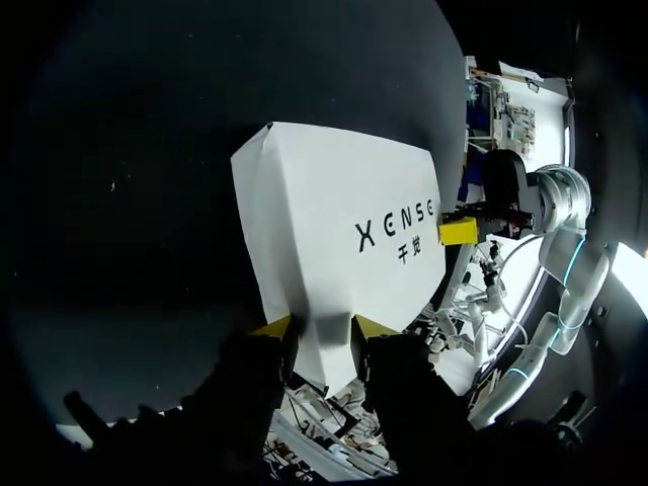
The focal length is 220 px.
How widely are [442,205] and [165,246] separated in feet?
1.729

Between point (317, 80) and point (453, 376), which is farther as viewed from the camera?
point (453, 376)

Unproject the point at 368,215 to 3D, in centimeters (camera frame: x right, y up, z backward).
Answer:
(2.4, 1.3, -12.0)

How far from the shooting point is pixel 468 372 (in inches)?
140.75

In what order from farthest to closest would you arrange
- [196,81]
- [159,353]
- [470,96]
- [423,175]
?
1. [470,96]
2. [423,175]
3. [159,353]
4. [196,81]

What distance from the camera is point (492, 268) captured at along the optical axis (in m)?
1.148

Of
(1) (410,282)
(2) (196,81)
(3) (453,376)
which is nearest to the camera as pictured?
(2) (196,81)

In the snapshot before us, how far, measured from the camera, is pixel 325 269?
99 millimetres

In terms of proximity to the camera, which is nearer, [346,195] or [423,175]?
[346,195]

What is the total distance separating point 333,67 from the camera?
0.129 meters

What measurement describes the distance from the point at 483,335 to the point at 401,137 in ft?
4.635

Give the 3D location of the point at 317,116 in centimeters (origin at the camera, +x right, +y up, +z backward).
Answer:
(-0.6, 8.7, -13.7)

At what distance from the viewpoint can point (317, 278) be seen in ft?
0.316

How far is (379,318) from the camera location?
0.131 m

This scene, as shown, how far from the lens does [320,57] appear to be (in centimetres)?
11.7

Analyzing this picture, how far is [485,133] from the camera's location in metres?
2.866

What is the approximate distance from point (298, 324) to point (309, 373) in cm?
3.7

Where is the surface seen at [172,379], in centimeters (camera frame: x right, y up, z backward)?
(-12.0, -11.1, -10.7)

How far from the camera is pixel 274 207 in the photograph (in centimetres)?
9.3

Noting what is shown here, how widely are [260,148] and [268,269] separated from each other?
0.062 m

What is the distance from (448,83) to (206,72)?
479mm

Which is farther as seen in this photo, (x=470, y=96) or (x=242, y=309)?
(x=470, y=96)
